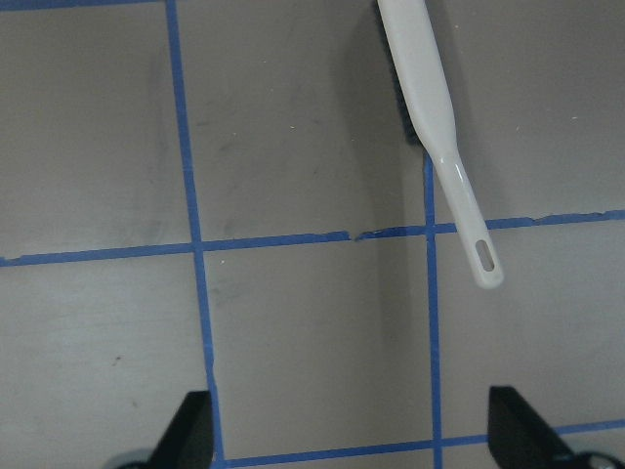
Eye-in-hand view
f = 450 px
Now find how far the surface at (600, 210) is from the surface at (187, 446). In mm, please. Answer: They're about 494 mm apart.
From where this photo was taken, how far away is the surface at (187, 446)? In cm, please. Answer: Depth: 11.7 cm.
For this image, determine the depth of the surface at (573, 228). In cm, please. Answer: Looks like 47.6 cm.
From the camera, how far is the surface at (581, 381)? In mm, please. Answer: Approximately 502 mm.
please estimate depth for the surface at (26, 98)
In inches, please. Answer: Maybe 16.7 in.
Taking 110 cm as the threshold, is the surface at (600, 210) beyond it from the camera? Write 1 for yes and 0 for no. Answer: 0
